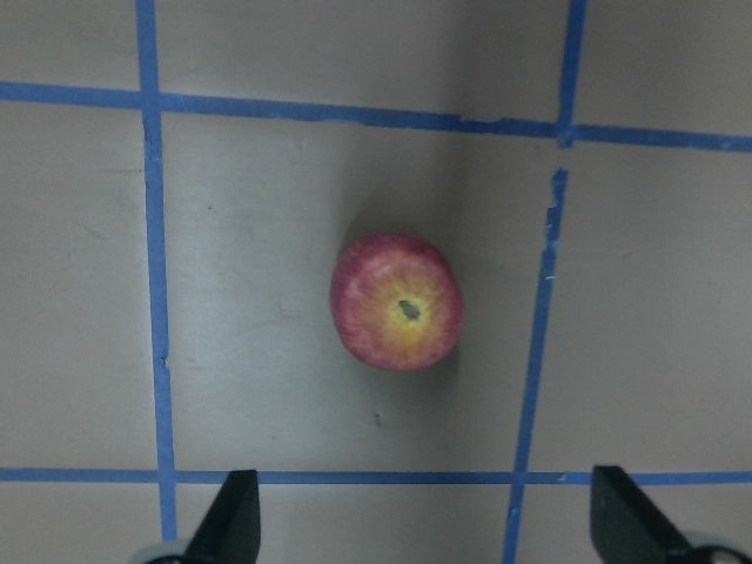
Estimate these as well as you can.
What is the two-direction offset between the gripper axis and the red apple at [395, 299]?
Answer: Left 1 cm, then up 4 cm
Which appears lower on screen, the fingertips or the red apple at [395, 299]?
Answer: The fingertips
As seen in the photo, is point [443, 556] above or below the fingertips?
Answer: Below
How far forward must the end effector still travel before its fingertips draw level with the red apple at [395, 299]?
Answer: Around 12 cm
